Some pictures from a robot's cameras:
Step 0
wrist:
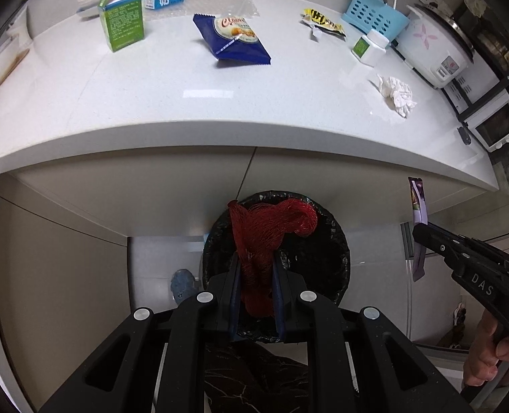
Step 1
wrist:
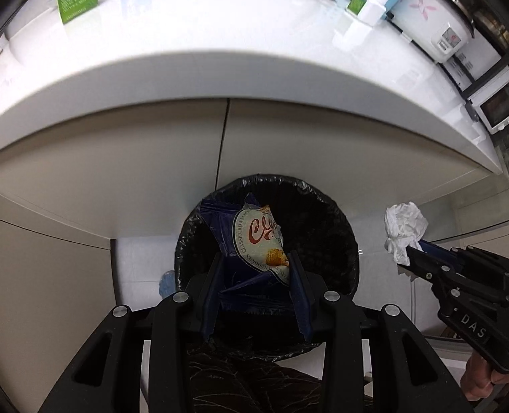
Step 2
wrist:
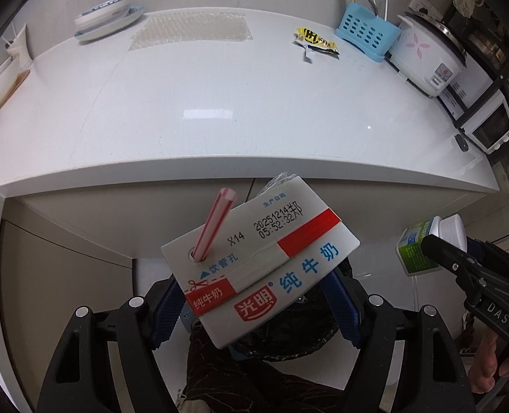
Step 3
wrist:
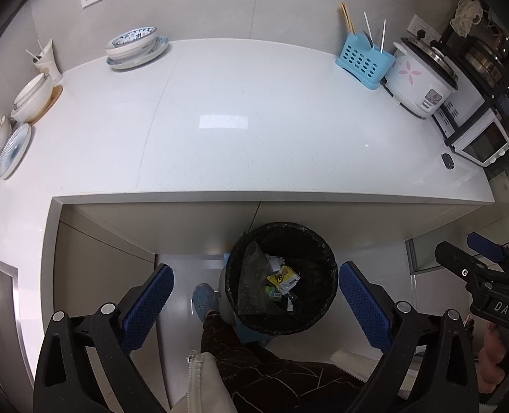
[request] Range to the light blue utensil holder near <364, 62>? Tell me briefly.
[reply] Its depth is about 43.5 cm.
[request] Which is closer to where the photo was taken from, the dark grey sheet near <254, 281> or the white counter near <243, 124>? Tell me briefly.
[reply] The white counter is nearer the lens.
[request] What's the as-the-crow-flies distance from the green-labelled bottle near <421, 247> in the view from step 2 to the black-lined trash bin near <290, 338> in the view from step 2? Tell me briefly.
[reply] About 33.9 cm apart.
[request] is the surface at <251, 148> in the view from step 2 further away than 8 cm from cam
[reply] yep
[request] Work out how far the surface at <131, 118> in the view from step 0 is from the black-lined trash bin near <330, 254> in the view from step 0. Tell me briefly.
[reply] Somewhere around 41.6 cm.
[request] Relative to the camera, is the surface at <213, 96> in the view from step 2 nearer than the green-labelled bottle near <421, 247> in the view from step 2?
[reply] nope
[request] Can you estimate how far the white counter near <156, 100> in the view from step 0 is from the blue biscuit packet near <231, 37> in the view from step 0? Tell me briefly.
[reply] About 10.1 cm apart.
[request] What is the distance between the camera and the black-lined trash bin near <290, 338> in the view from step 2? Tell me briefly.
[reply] 35.8 cm or so.
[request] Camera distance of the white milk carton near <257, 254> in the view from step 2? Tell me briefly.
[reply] It's 6.8 cm away.
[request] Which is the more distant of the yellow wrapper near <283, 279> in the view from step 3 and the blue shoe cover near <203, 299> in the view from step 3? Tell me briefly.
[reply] The blue shoe cover is further.
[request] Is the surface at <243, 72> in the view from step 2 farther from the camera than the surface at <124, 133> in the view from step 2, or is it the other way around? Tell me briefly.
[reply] The surface at <243, 72> in the view from step 2 is further.
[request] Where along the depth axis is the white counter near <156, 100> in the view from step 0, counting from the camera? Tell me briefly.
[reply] Around 15.2 cm.
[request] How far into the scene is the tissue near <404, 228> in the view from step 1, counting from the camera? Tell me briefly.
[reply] Roughly 13.6 cm.
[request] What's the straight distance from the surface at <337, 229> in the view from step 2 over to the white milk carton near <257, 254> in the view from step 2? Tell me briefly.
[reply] Roughly 3.2 cm in a straight line.
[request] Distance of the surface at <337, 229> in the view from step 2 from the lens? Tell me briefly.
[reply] 7.4 cm from the camera.
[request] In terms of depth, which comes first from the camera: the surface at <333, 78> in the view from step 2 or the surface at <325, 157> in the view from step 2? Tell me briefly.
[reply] That would be the surface at <325, 157> in the view from step 2.
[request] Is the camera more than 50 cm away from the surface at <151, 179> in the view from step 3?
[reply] nope
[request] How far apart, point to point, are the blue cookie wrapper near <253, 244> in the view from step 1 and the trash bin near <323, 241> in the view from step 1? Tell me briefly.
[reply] Close to 28.1 cm.
